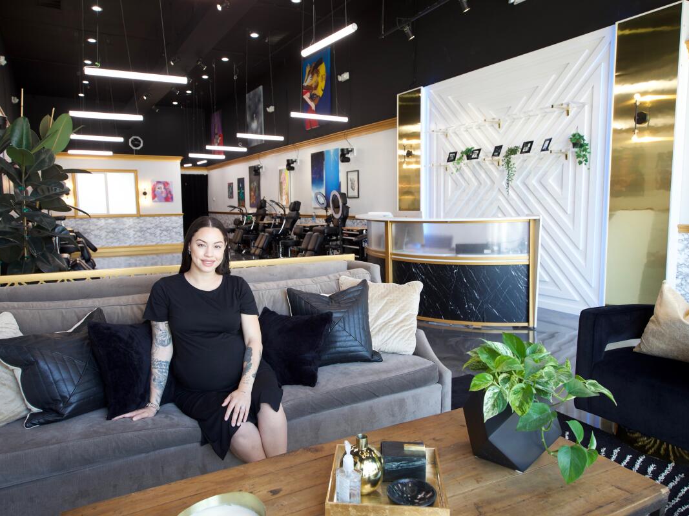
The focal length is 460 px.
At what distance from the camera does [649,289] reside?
4953 millimetres

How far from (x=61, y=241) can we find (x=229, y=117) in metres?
11.2

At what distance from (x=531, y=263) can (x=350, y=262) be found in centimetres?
242

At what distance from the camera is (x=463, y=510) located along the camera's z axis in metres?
1.25

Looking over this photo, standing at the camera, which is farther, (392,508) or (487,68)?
(487,68)

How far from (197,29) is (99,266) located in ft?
17.4

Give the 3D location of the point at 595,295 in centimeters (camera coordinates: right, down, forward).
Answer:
(295, 45, 552)

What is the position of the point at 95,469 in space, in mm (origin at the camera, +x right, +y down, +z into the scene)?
(-971, 828, 1790)

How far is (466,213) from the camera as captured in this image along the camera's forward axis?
7.38m

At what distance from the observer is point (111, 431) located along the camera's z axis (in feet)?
6.00

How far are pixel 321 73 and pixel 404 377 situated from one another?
32.8 feet

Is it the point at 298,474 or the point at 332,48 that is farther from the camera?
the point at 332,48

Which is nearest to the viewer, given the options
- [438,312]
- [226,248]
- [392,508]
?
[392,508]

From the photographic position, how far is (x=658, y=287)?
487 cm

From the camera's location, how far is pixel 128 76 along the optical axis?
6.47 m

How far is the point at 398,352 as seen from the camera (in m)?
2.72

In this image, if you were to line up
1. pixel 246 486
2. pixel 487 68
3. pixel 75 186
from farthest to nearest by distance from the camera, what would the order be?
1. pixel 75 186
2. pixel 487 68
3. pixel 246 486

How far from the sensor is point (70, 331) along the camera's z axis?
2.11 meters

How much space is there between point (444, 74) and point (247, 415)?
705 cm

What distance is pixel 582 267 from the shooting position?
5.65 metres

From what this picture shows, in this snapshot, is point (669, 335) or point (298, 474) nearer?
point (298, 474)

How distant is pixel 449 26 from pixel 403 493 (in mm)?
7677

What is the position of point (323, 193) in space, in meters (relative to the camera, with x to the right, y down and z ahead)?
(-0.52, -1.61, 11.47)
